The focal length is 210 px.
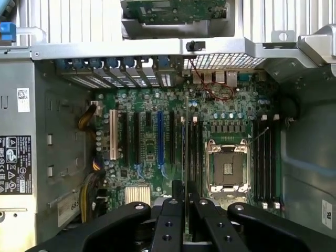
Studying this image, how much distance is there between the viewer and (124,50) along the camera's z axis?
0.213 m

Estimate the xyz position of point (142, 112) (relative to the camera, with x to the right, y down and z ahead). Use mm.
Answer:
(-44, -29, 365)

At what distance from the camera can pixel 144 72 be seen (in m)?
0.270

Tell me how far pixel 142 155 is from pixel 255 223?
28.6 centimetres

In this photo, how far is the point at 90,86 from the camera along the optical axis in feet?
1.109

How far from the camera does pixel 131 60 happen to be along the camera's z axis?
0.792 feet

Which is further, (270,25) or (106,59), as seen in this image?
(270,25)

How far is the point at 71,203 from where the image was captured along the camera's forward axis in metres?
0.296

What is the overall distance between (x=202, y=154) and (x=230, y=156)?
0.050 metres

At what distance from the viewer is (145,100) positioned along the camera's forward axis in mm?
365

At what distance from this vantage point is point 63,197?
0.276 metres

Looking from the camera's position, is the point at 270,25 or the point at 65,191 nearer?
the point at 65,191

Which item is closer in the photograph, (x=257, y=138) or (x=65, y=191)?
(x=65, y=191)

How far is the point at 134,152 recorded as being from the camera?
36.6cm

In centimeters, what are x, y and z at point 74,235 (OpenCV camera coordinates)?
(-3.6, 4.1, 7.8)

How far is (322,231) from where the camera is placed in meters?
0.257

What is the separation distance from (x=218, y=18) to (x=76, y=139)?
11.87 inches

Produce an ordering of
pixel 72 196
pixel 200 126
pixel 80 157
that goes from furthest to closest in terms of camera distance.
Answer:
pixel 200 126, pixel 80 157, pixel 72 196

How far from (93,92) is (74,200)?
18.2 cm

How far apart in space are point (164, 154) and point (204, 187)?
0.090 metres

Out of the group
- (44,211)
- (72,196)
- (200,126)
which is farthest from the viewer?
(200,126)

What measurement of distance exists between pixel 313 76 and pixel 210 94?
0.151 meters

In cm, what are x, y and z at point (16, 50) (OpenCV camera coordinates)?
(-16.2, -8.3, 21.9)
